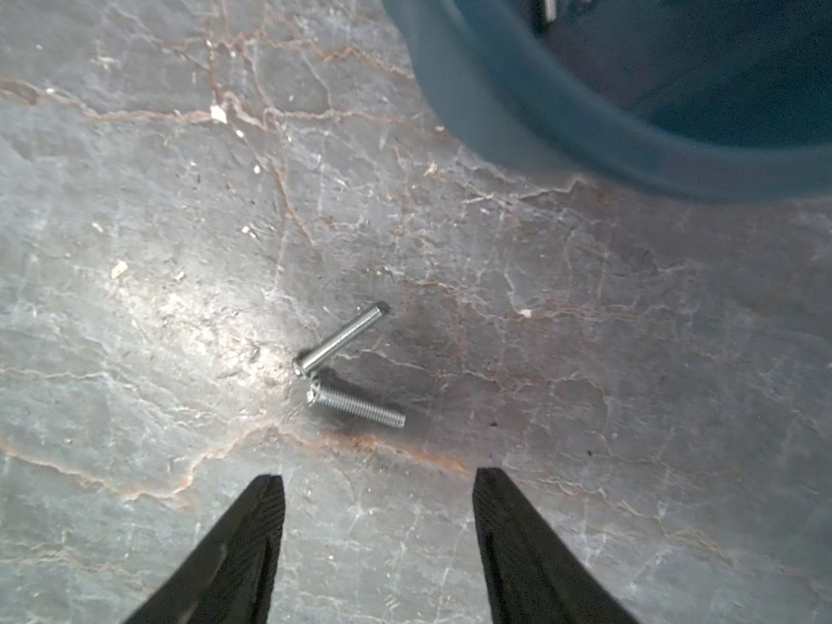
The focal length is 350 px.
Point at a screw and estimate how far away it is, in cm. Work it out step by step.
Position in the image: (322, 395)
Edges: (308, 390), (403, 415)
Apparent size = sqrt((403 - 308)^2 + (415 - 390)^2) = 98 px
Real size ≈ 3.3 cm
Depth = focal length * real size / apparent size = 350 * 3.3 / 98 = 11.8 cm
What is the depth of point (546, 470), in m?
0.128
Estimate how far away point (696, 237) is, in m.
0.114
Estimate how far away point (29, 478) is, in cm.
12.4
